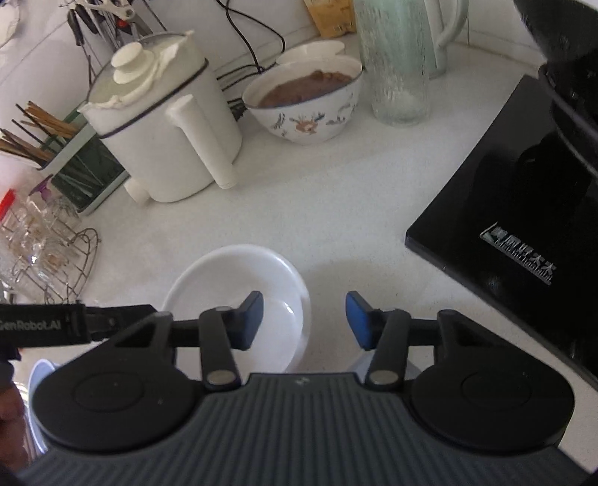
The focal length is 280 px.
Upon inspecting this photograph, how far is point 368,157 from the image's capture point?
0.964ft

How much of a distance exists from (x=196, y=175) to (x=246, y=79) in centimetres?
34.4

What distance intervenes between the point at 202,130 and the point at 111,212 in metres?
0.288

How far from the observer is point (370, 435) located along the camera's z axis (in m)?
0.039

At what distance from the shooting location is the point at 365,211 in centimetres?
25.1

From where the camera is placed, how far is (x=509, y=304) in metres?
0.153

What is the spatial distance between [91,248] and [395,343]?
0.459 metres

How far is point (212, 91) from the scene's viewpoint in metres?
0.290

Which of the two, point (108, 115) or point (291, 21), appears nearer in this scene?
point (108, 115)

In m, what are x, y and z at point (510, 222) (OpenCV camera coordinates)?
(0.178, -0.006, 0.188)

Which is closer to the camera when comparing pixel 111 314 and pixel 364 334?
pixel 364 334

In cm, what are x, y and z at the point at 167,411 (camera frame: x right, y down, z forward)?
(-2.7, 3.6, 4.1)

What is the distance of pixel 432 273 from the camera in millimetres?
198

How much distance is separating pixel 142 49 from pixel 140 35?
16.9 centimetres

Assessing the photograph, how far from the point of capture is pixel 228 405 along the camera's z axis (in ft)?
0.151

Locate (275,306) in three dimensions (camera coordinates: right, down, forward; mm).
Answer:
(-22, 63, 217)

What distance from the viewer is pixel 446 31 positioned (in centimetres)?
29.1

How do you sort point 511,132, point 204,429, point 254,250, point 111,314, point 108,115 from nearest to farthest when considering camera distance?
point 204,429 < point 111,314 < point 254,250 < point 108,115 < point 511,132

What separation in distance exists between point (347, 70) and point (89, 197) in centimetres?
49.6

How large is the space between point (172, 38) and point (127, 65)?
0.087 metres

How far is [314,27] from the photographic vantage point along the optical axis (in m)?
0.617

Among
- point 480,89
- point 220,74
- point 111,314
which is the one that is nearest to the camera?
point 111,314

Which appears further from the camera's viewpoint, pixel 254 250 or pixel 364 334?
pixel 254 250
